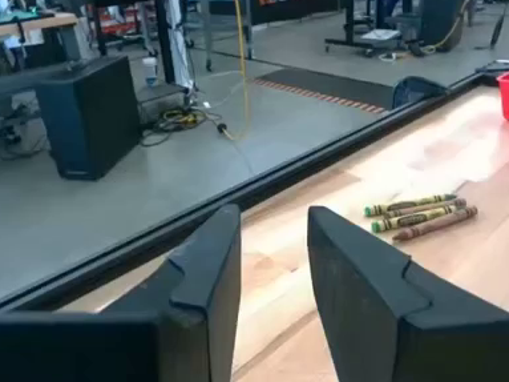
Question: Operator check: the green-tipped yellow-green crayon seen at <375, 210> left or right of TCP? Return JSON.
Answer: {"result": "right"}

Question: Operator check: the brown crayon seen at <459, 204> left or right of TCP? Return JSON.
Answer: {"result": "right"}

Question: What's the remaining forward stroke to the brown crayon seen at <459, 204>, in cm? Return JSON.
Answer: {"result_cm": 25.7}

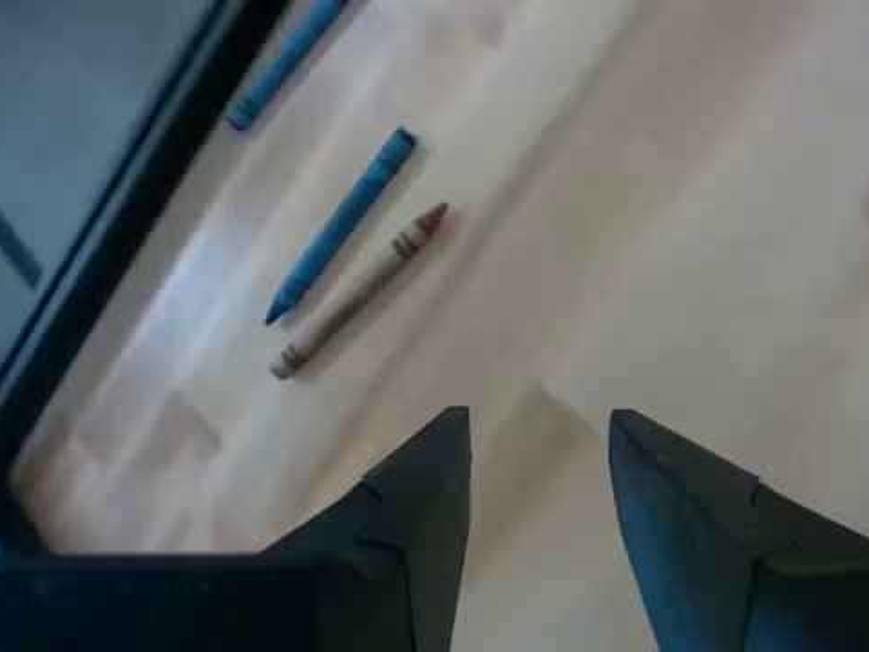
Question: Operator check: the blue crayon seen at <397, 151> left or right of TCP? Return JSON.
Answer: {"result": "left"}

Question: What's the remaining forward stroke to the blue crayon seen at <397, 151>, in cm? Return JSON.
Answer: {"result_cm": 13.0}

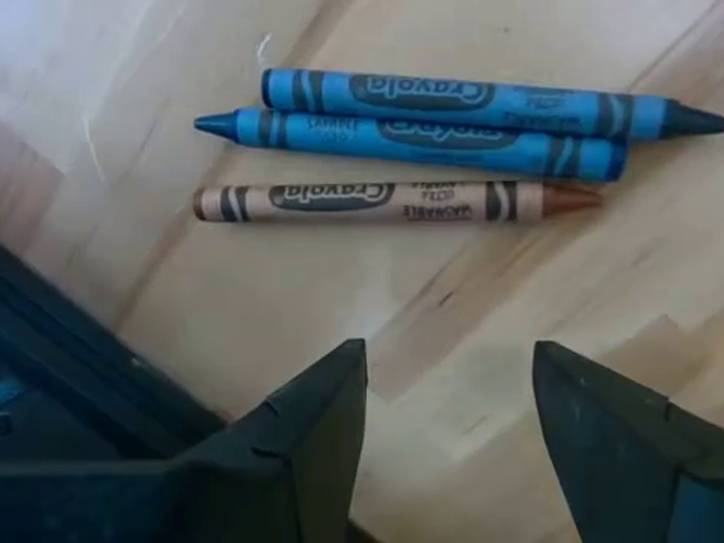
Question: Operator check: the blue crayon seen at <534, 153> left or right of TCP? Return JSON.
Answer: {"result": "right"}

